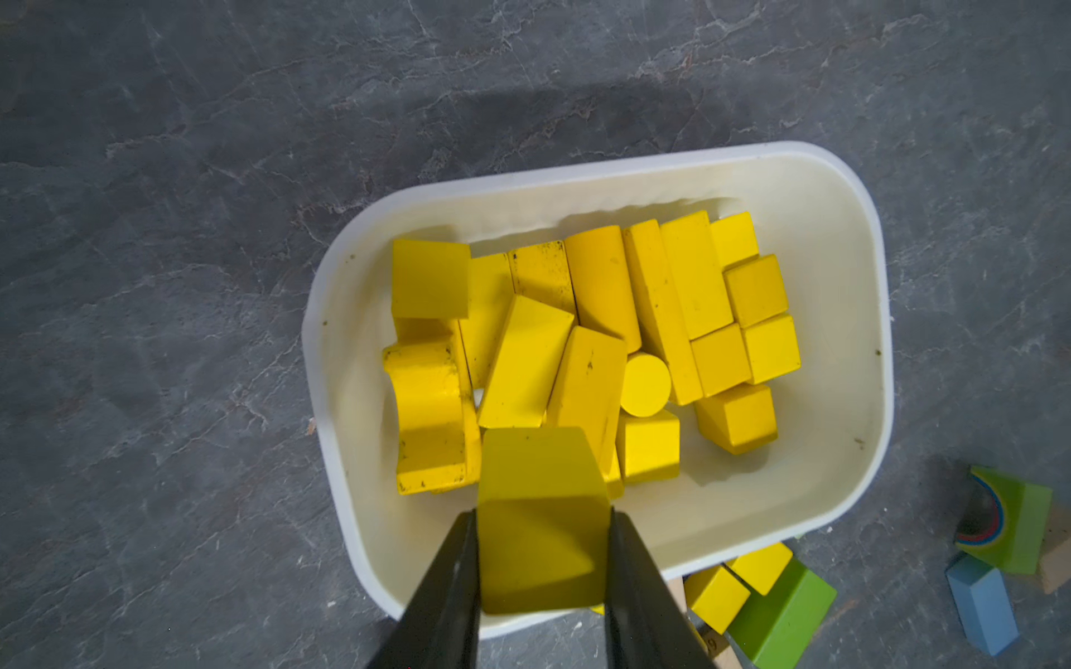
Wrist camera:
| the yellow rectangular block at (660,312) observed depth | 7.4 inches |
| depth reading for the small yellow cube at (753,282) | 7.7 inches |
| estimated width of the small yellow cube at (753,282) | 1.2 inches |
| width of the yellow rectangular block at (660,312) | 0.9 inches |
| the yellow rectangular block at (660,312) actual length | 3.5 inches |
